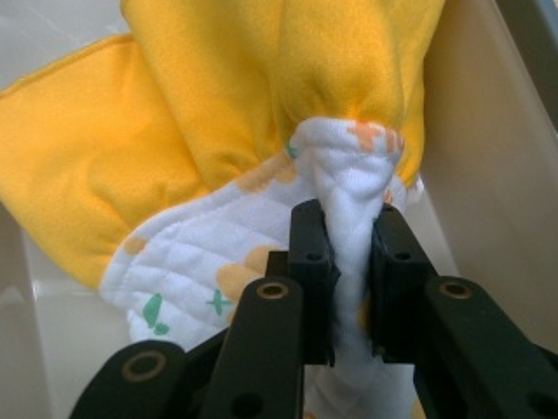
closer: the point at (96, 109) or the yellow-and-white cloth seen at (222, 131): The yellow-and-white cloth seen at (222, 131)
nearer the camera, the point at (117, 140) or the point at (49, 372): The point at (117, 140)
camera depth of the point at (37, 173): 13 cm
